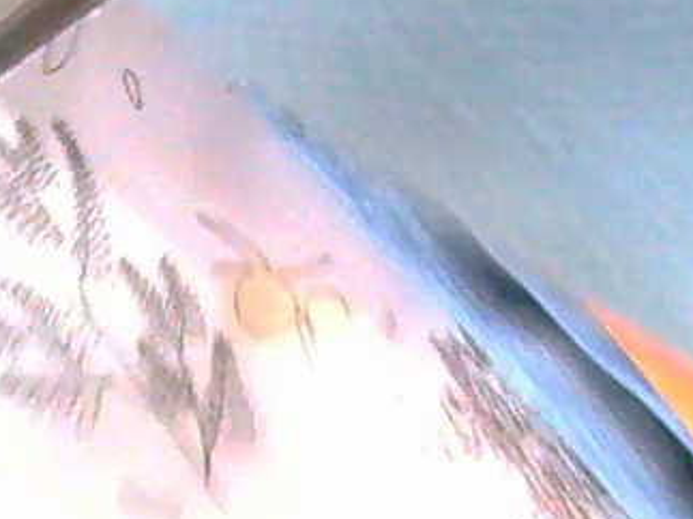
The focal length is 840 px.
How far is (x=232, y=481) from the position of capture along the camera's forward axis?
13.6 cm

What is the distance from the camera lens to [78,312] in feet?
0.446

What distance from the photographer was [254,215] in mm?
147

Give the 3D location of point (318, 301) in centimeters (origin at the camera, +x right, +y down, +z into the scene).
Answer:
(-0.5, 0.8, 14.7)

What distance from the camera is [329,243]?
0.150 m

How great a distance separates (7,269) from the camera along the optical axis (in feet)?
0.441

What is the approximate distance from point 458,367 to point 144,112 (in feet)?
0.232

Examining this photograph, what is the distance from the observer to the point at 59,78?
144 mm

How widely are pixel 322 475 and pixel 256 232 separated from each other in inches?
1.71

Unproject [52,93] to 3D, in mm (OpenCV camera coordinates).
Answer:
(-49, -27, 143)

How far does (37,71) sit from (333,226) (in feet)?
0.183

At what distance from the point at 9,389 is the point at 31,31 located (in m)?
0.061

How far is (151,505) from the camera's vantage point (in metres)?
0.132

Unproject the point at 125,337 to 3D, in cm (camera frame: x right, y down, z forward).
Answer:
(-3.6, 1.3, 13.7)

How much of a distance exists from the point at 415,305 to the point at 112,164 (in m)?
0.058

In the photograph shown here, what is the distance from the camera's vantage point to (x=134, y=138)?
0.475 feet

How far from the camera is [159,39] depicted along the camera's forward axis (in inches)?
5.89

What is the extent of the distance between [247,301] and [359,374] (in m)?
0.023
